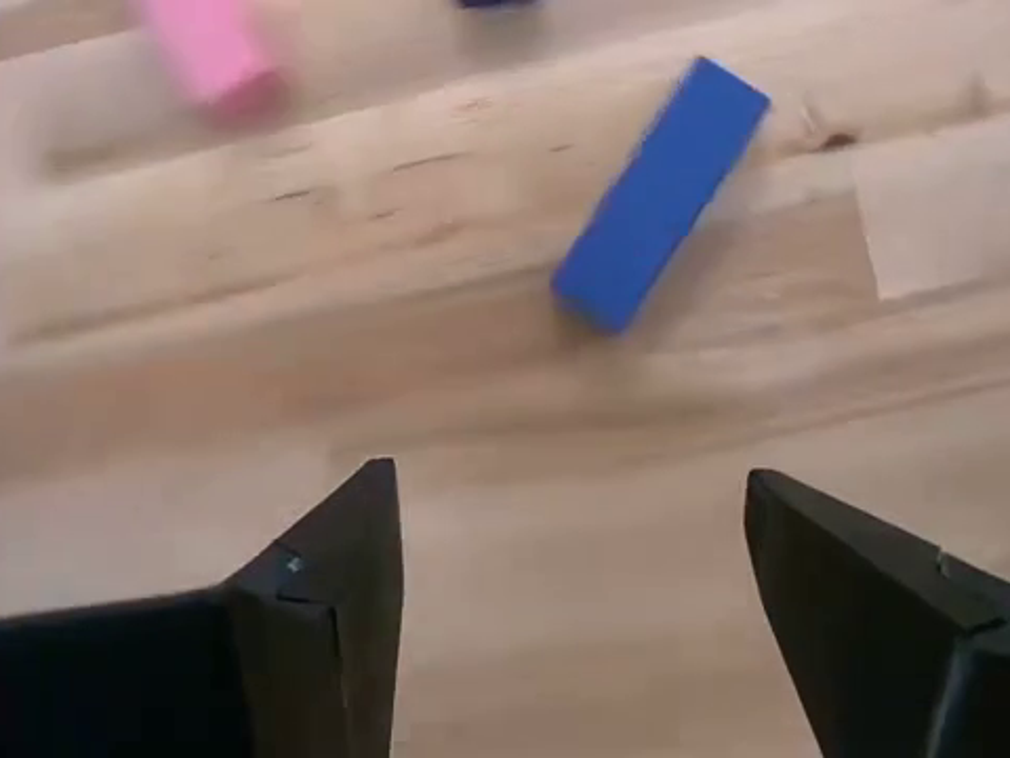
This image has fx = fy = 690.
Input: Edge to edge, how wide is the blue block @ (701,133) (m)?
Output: Approximately 0.024 m
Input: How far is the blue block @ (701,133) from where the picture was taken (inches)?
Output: Approximately 7.3 in
